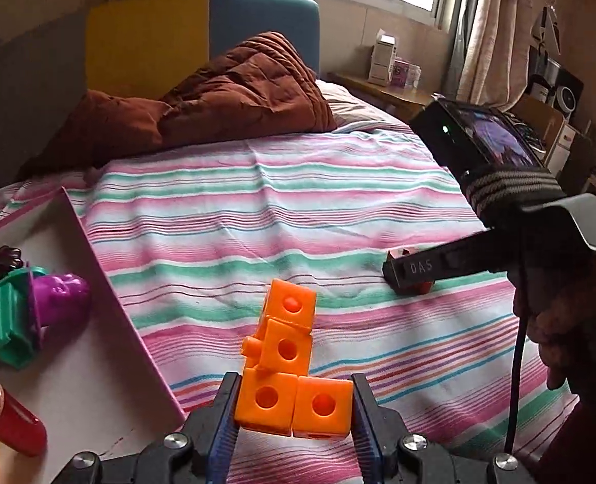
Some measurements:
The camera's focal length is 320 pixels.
Estimate depth: the spot at (553, 256). I need it in cm. Return JSON.
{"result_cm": 10.8}

Depth reading at the spot at (419, 481) in cm? Return JSON.
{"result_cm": 5.3}

Hey, which is nearer the camera, the spot at (195, 204) or the spot at (359, 476)? Return JSON.
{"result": "spot at (359, 476)"}

Taking depth into account, what's the distance between the spot at (477, 359) and the spot at (195, 204) in cm? Return JSON.
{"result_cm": 28.9}

Does the camera see the spot at (396, 312) at a greater distance than the spot at (298, 162)? Return JSON.
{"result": false}

What's the depth to the spot at (477, 359) in cm? Return JSON.
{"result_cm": 19.4}

how far is the spot at (298, 162) from the spot at (396, 312) in real life
I need it in cm. Return JSON.
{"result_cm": 26.0}

